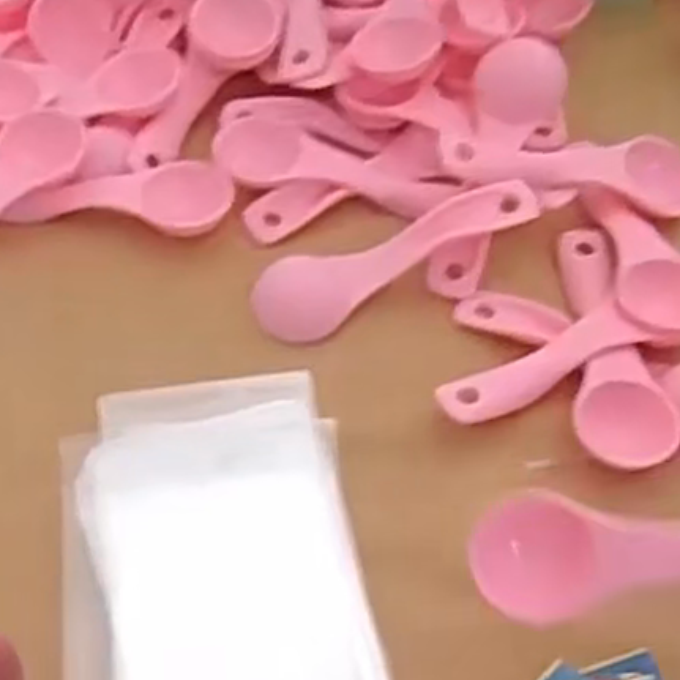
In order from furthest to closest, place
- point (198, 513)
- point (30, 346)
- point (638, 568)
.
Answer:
point (30, 346), point (198, 513), point (638, 568)

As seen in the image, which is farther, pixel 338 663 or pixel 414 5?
pixel 414 5

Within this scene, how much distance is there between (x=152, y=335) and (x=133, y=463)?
0.231 feet

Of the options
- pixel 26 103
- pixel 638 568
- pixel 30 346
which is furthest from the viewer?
pixel 26 103

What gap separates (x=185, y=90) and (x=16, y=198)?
9.1cm

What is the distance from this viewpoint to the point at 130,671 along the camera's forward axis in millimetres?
337

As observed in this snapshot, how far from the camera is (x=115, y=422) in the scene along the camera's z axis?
0.38m

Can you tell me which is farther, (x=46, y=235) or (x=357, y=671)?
(x=46, y=235)

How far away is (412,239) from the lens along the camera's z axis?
0.44 metres

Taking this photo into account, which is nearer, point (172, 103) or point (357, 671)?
point (357, 671)

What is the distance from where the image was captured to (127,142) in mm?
473

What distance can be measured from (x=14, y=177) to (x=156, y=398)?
0.417ft

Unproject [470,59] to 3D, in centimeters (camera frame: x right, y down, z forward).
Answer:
(5.4, -11.5, 49.0)

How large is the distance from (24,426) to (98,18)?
20.0 centimetres

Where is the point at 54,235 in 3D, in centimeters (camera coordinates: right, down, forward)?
(-11.0, -4.0, 45.1)

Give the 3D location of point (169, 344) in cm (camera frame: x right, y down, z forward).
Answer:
(-6.3, 0.2, 43.0)

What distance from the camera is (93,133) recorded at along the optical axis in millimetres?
465

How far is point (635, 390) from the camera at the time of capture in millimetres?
408

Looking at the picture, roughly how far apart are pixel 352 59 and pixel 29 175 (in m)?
0.14

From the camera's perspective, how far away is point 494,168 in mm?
454

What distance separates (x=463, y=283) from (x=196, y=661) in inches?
7.27

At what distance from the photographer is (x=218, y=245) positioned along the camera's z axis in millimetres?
459

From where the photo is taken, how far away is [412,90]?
19.64 inches
